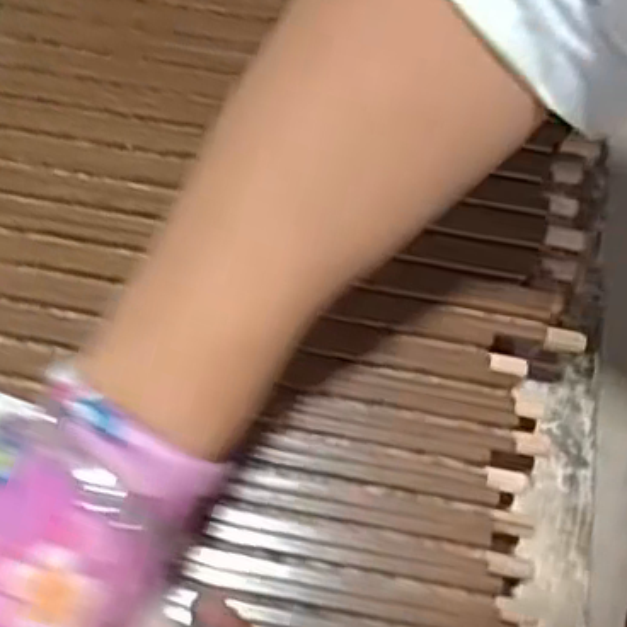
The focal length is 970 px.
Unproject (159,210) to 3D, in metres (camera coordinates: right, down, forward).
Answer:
(-0.062, -0.042, 0.389)

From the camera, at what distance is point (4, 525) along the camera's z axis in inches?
10.34

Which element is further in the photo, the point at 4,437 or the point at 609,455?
the point at 609,455

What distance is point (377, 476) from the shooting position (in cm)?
35.4

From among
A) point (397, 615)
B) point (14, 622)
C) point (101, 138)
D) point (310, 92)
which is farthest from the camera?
point (101, 138)

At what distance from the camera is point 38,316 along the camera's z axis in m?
0.365

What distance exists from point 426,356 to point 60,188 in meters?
0.161

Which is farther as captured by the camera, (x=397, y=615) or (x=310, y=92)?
(x=397, y=615)

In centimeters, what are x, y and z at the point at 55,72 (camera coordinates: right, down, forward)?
(-11.2, -10.5, 41.3)

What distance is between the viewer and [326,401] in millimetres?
363

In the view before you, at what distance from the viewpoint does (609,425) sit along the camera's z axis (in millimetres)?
429

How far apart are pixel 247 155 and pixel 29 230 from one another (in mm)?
131

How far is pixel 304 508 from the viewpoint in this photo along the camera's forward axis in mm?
346

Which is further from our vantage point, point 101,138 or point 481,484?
point 101,138

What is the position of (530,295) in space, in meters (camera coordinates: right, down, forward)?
(0.084, -0.007, 0.393)

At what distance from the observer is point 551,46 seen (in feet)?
0.883

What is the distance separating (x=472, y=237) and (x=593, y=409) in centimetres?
9.5

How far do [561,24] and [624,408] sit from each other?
21.3 cm

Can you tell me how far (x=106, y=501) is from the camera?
0.267m

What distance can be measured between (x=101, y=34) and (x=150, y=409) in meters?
0.218

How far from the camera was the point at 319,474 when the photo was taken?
352mm

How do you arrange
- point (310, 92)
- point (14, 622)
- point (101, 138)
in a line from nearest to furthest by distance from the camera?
point (14, 622), point (310, 92), point (101, 138)

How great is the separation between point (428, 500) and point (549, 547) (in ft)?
0.248
